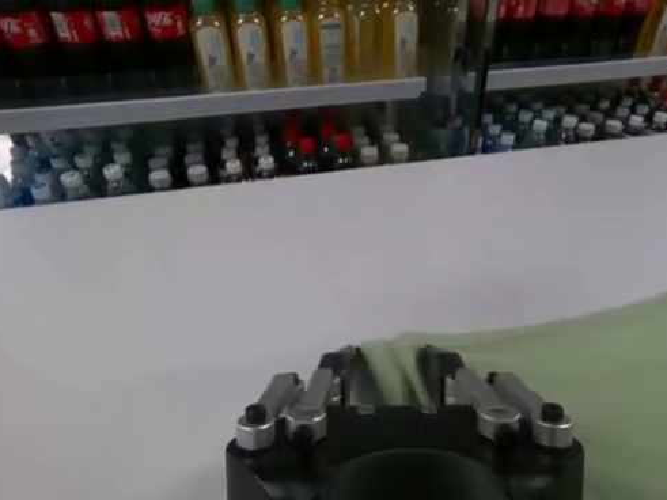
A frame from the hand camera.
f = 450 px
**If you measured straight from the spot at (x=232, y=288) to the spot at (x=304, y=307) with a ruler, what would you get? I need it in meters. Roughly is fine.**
~0.05 meters

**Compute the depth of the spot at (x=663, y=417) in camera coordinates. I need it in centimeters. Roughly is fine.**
About 20 centimeters from the camera.

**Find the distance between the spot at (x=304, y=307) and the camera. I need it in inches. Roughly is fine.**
Somewhere near 11 inches.

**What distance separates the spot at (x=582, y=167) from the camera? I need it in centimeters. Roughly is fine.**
About 40 centimeters.

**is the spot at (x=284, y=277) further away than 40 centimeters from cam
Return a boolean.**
false

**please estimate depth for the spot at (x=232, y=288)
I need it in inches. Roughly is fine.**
Looks like 11 inches.

